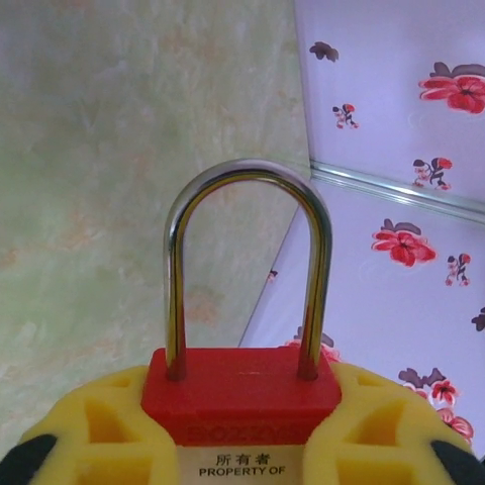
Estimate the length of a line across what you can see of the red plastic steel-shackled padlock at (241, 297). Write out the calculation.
True size ≈ 4.9 cm
Endpoints: (241, 161), (241, 445)
Size in the image = 445 - 161 = 284 px
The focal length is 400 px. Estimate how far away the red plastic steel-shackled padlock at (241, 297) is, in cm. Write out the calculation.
Depth = focal length * true size / size in the image = 400 * 4.9 / 284 = 6.9 cm
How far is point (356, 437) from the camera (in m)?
0.065
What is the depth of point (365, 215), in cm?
80.7
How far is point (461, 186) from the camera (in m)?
0.716
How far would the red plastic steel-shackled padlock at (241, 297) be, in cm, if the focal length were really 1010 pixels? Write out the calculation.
Depth = focal length * true size / size in the image = 1010 * 4.9 / 284 = 17.4 cm
